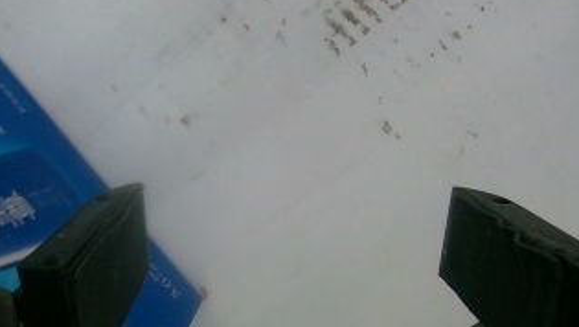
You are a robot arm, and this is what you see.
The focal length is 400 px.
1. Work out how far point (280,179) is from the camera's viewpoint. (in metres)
0.295 m
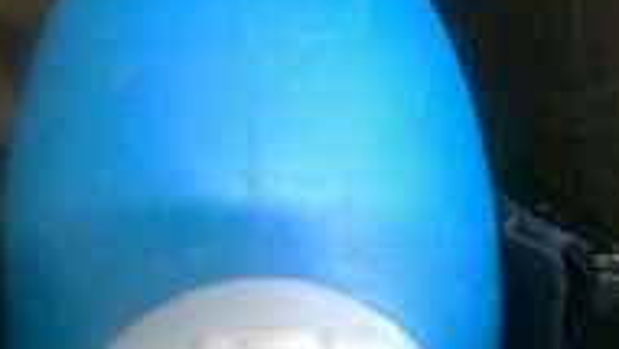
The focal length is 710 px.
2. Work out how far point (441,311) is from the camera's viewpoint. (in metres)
0.077 m
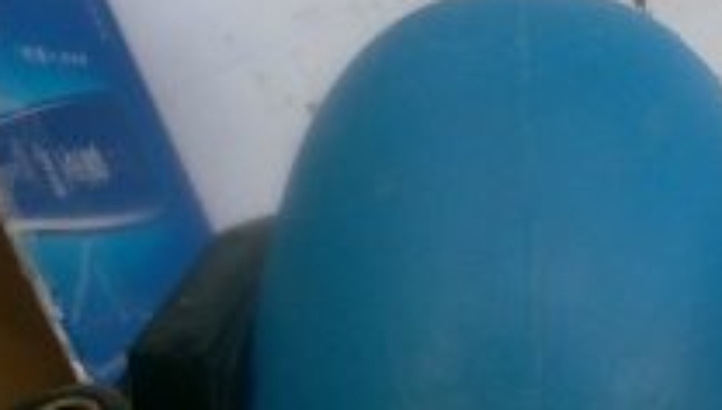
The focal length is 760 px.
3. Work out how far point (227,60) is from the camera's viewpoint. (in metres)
0.416 m
